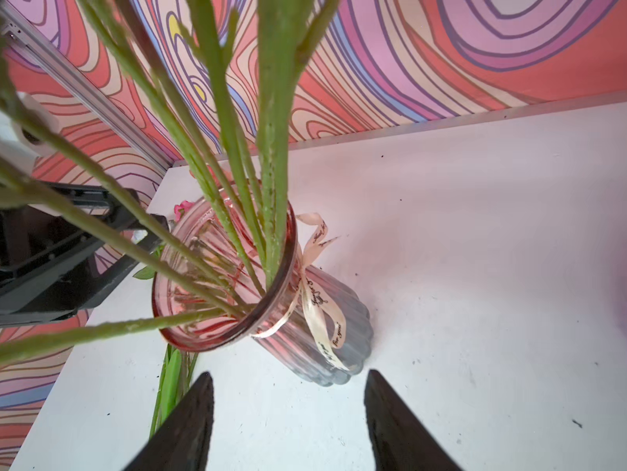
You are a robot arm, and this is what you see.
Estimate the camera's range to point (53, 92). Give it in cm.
roughly 48.9 cm

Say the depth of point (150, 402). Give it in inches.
roughly 14.3 in

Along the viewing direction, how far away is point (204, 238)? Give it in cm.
roughly 17.3 cm

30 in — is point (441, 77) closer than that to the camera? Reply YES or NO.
YES

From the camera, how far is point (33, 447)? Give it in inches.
roughly 16.1 in

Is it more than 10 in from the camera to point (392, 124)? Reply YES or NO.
YES

